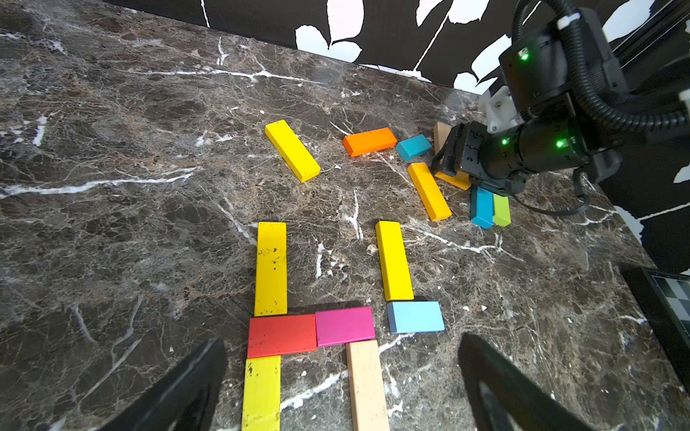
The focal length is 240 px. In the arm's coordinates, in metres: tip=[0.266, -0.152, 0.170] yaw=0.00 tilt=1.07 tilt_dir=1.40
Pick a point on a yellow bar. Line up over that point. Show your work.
Yellow bar: at (281, 135)
Going straight down, the gripper lands at: (286, 362)
Offset right in the picture: about -0.039 m
Offset up in the picture: about 0.246 m
Picture right, in the arm's axes = (cos(yaw), sin(yaw)) = (cos(0.00), sin(0.00)) = (1.000, 0.000)
Picture up, in the arm's axes = (-sin(yaw), cos(yaw)) = (0.000, 1.000)
Move = offset right * picture right + offset up * picture up = -0.039 * (1.000, 0.000) + 0.246 * (0.000, 1.000) = (-0.039, 0.246) m
Goal = tip + move = (0.266, -0.152) + (-0.039, 0.246) = (0.227, 0.094) m
Length of the move = sqrt((-0.039)^2 + 0.246^2) = 0.249 m
Lined up to begin with (within 0.02 m)? 0.249 >= 0.02, so no
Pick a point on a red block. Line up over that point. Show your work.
Red block: at (279, 334)
Going straight down, the gripper lands at: (286, 362)
Offset right in the picture: about -0.012 m
Offset up in the picture: about 0.019 m
Picture right, in the arm's axes = (cos(yaw), sin(yaw)) = (cos(0.00), sin(0.00)) = (1.000, 0.000)
Picture up, in the arm's axes = (-sin(yaw), cos(yaw)) = (0.000, 1.000)
Move = offset right * picture right + offset up * picture up = -0.012 * (1.000, 0.000) + 0.019 * (0.000, 1.000) = (-0.012, 0.019) m
Goal = tip + move = (0.266, -0.152) + (-0.012, 0.019) = (0.254, -0.133) m
Length of the move = sqrt((-0.012)^2 + 0.019^2) = 0.022 m
Lined up to begin with (within 0.02 m)? 0.022 >= 0.02, so no
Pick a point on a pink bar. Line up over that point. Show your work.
Pink bar: at (343, 327)
Going straight down, the gripper lands at: (286, 362)
Offset right in the picture: about 0.050 m
Offset up in the picture: about 0.028 m
Picture right, in the arm's axes = (cos(yaw), sin(yaw)) = (cos(0.00), sin(0.00)) = (1.000, 0.000)
Picture up, in the arm's axes = (-sin(yaw), cos(yaw)) = (0.000, 1.000)
Move = offset right * picture right + offset up * picture up = 0.050 * (1.000, 0.000) + 0.028 * (0.000, 1.000) = (0.050, 0.028) m
Goal = tip + move = (0.266, -0.152) + (0.050, 0.028) = (0.316, -0.124) m
Length of the move = sqrt(0.050^2 + 0.028^2) = 0.057 m
Lined up to begin with (within 0.02 m)? 0.057 >= 0.02, so no
